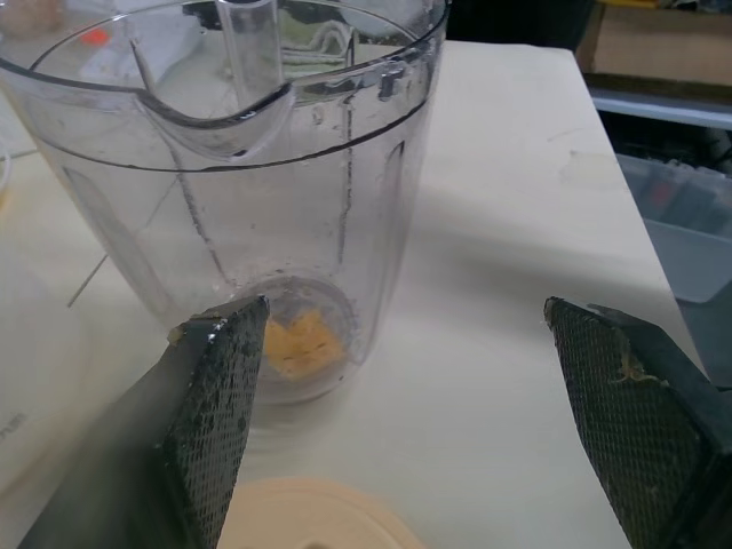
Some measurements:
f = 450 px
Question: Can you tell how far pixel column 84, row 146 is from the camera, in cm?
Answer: 9.7 cm

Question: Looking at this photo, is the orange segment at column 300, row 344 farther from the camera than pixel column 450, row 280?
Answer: no

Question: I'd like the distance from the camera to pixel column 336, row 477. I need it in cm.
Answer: 20.4 cm

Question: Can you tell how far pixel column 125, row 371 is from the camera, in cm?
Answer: 24.2 cm

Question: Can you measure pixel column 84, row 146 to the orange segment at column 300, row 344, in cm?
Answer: 11.2 cm

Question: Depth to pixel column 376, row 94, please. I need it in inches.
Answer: 4.0 in

